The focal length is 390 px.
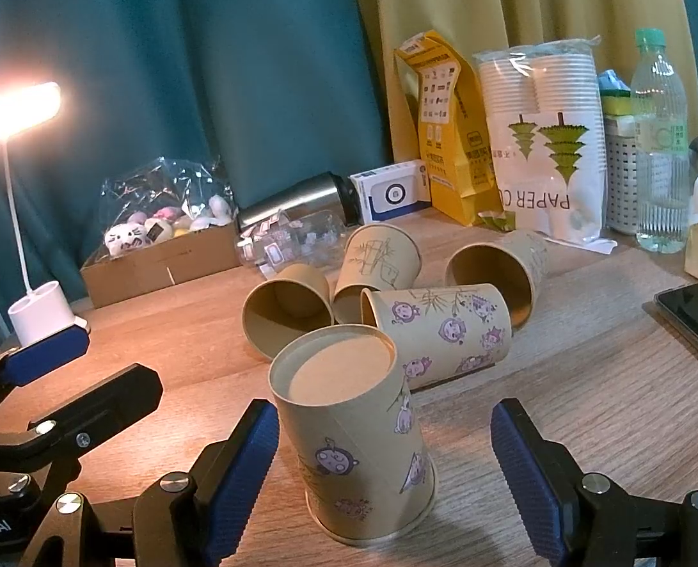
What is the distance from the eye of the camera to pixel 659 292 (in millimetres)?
264

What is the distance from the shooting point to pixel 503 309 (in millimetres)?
224

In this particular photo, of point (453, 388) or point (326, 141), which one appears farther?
point (326, 141)

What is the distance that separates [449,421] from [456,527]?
0.071 meters

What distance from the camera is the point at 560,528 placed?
6.0 centimetres

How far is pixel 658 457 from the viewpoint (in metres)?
0.142

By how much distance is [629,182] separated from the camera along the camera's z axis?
33.5 cm

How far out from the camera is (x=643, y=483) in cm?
13.4

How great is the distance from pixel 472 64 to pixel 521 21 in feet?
0.812

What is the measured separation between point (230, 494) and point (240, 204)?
0.556 metres

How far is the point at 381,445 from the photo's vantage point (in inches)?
5.49

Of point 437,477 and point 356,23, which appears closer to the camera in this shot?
point 437,477

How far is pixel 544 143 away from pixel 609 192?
9.5 centimetres

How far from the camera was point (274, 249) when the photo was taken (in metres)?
0.426

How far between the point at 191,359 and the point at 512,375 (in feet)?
0.893

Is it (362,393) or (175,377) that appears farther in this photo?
(175,377)

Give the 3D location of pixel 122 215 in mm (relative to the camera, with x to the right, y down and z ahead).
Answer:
(-347, -106, 525)

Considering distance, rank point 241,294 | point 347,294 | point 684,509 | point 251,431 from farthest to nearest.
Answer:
1. point 241,294
2. point 347,294
3. point 251,431
4. point 684,509

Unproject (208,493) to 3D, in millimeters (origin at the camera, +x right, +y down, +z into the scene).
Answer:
(-32, 46, 75)

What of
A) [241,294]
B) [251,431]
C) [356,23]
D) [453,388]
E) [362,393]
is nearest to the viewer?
[251,431]

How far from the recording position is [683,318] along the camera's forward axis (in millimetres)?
211

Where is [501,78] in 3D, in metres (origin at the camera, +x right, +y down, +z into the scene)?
(0.162, -0.230, 0.371)

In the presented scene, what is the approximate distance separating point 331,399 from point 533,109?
367 mm
